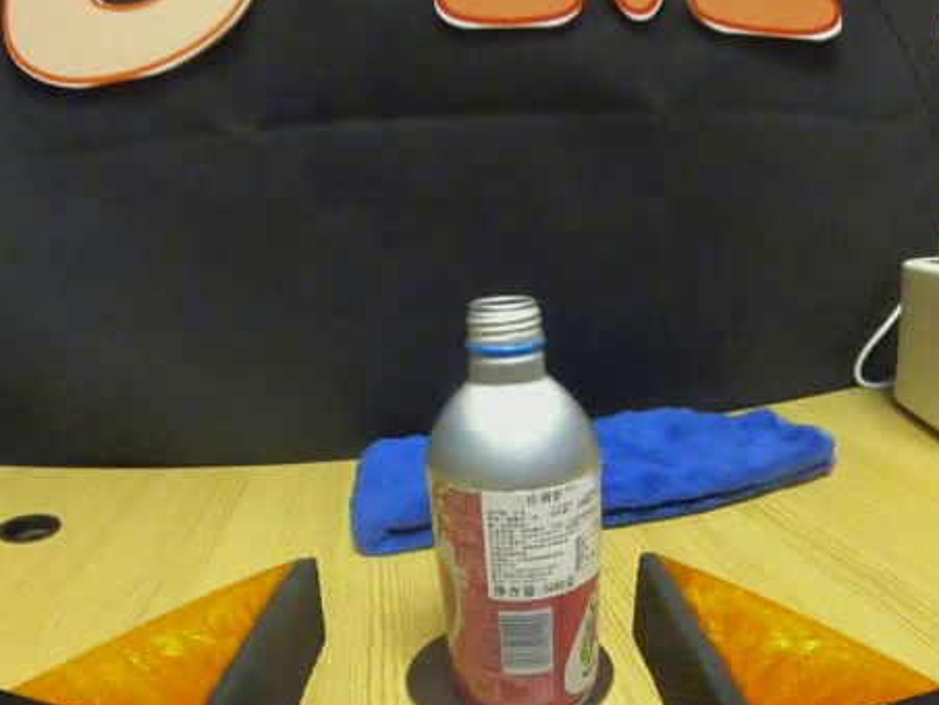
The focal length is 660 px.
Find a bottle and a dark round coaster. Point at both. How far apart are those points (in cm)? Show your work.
Bottle: pixel (516, 464), depth ≈ 20.1 cm
Dark round coaster: pixel (433, 683), depth ≈ 25.4 cm
Gap in the image plane ≈ 14.3 cm
Depth gap = 25.4 - 20.1 = 5.3 cm
Total distance = √(gap in the image plane² + depth gap²) = √(14.3² + 5.3²) = 15.3 cm
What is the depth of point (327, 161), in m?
0.50
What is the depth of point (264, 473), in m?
0.53
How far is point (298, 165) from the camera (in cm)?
49.7
